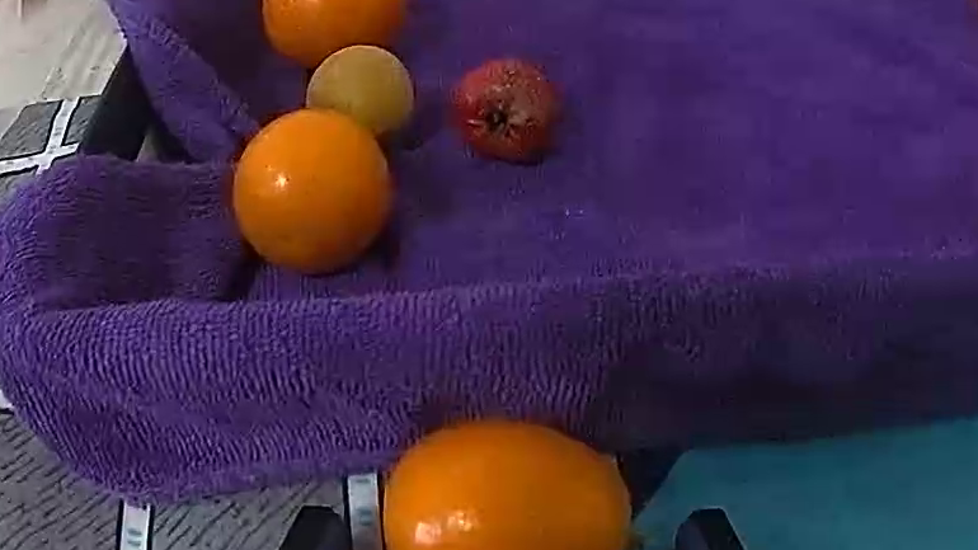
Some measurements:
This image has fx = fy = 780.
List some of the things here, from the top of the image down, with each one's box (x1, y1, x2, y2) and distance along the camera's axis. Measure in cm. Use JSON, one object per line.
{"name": "red round fruit", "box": [451, 58, 560, 163], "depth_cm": 16.2}
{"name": "orange fruit", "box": [231, 109, 392, 274], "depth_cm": 13.7}

